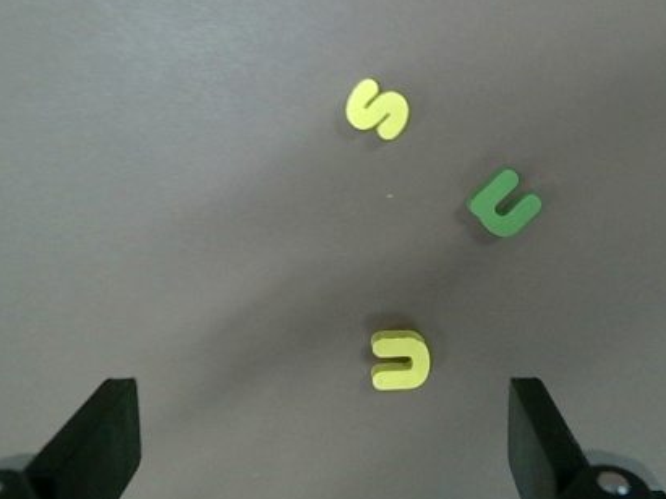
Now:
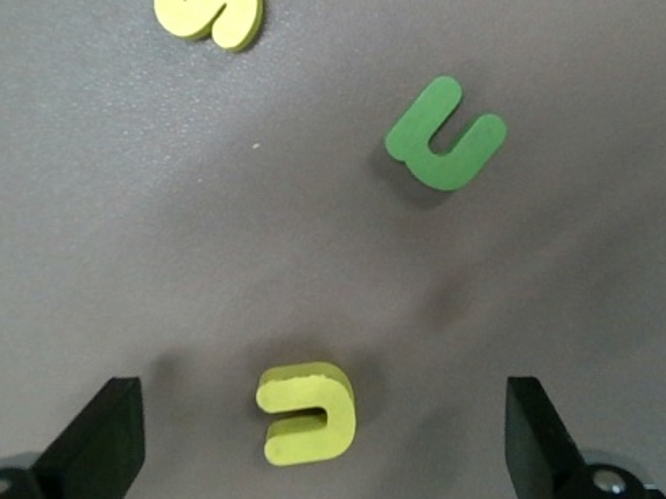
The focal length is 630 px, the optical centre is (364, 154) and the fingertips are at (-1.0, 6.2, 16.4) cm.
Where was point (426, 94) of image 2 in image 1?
[498, 179]
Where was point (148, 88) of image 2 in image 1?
[332, 157]
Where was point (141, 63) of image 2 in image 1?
[330, 141]
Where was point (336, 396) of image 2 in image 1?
[419, 351]
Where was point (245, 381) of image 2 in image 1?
[363, 337]
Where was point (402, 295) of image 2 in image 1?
[465, 295]
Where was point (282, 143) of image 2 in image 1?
[406, 196]
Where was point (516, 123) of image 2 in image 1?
[548, 201]
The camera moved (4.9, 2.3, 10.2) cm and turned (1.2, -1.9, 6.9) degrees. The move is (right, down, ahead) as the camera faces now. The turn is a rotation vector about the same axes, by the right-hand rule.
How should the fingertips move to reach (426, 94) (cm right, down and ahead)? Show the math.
Match in image 1: (498, 179)
Lens distortion: small
Corrected for the turn = (498, 179) rotated by (-1.2, 1.9, -6.9) degrees = (523, 175)
Shift in x = 523 - 426 = 97 px
Pixels from centre = 523 - 364 = 159 px
Depth = (focal length × move right - pixels from centre × move ahead) / shift = (630 × 4.9 - 159 × 10.2) / 97 = (3087 - 1621.8) / 97 = 1465.2 / 97 = 15.1 cm
Right of the camera = (x - centre x) × depth / focal length = (426 - 364) × 15.1 / 630 = 1.5 cm
Down from the camera = (y - centre y) × depth / focal length = (94 - 154) × 15.1 / 630 = -1.4 cm
From the fingertips = (right, down, depth) - fingertips = (1.5, -1.4, 15.1) - (-1.0, 6.2, 16.4) = (2.5, -7.6, -1.3) cm
Between the fingers? no
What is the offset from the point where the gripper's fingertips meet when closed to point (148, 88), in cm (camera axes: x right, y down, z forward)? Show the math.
Match in image 1: (332, 157)
Lens distortion: small
Corrected for the turn = (332, 157) rotated by (-1.2, 1.9, -6.9) degrees = (354, 173)
Shift in x = 354 - 148 = 206 px
Pixels from centre = 354 - 364 = -10 px
Depth = (focal length × move right - pixels from centre × move ahead) / shift = (630 × 4.9 - (-10) × 10.2) / 206 = (3087 - (-102)) / 206 = 3189 / 206 = 15.5 cm
Right of the camera = (x - centre x) × depth / focal length = (148 - 364) × 15.5 / 630 = -5.3 cm
Down from the camera = (y - centre y) × depth / focal length = (88 - 154) × 15.5 / 630 = -1.6 cm
From the fingertips = (right, down, depth) - fingertips = (-5.3, -1.6, 15.5) - (-1.0, 6.2, 16.4) = (-4.3, -7.8, -0.9) cm
Between the fingers? no
